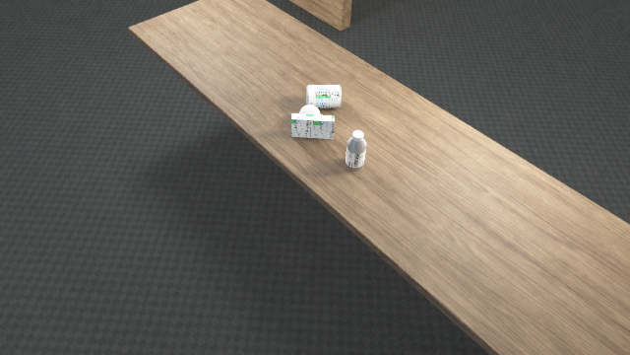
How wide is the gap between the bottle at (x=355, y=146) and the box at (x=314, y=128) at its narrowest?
90 millimetres.
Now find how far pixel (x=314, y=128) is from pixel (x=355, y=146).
177 millimetres.
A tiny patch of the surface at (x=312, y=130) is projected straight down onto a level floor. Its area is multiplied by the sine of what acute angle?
0 deg.
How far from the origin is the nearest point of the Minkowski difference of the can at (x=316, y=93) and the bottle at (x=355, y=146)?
201 millimetres.
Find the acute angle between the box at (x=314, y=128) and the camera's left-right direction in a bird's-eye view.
4 deg.
